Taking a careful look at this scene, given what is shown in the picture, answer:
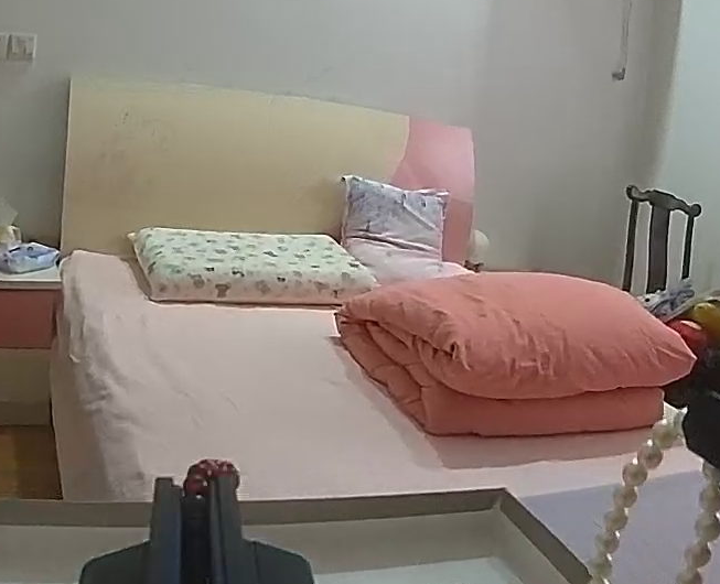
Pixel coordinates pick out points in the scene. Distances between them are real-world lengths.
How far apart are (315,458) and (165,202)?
122.7 centimetres

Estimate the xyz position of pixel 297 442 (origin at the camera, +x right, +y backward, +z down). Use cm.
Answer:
(-10.5, -115.0, 25.9)

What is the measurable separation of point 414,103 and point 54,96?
4.177 ft

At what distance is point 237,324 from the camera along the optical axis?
162.2 centimetres

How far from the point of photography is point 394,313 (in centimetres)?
145.0

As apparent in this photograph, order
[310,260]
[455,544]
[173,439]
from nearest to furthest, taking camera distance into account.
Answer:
1. [455,544]
2. [173,439]
3. [310,260]

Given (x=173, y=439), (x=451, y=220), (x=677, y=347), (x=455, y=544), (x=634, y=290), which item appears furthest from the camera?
(x=634, y=290)

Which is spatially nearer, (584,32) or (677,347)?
(677,347)

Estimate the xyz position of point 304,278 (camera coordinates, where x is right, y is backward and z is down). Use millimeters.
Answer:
(-150, -1849, -38)

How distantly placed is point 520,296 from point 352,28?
4.262ft

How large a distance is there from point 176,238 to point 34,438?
2.360 feet

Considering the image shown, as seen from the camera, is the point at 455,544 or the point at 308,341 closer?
the point at 455,544

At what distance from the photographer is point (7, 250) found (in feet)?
5.790

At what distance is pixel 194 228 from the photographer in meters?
2.116

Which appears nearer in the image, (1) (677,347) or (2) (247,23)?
(1) (677,347)

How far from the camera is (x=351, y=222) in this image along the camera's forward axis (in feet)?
7.472

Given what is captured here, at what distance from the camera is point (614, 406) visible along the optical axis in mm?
1396

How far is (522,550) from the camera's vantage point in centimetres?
37.9

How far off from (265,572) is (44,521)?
263 millimetres

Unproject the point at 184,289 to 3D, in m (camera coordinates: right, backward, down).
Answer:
(-0.450, -1.706, -0.009)

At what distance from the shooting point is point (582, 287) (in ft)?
5.084

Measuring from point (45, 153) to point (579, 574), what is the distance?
6.559 ft

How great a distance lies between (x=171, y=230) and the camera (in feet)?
6.624
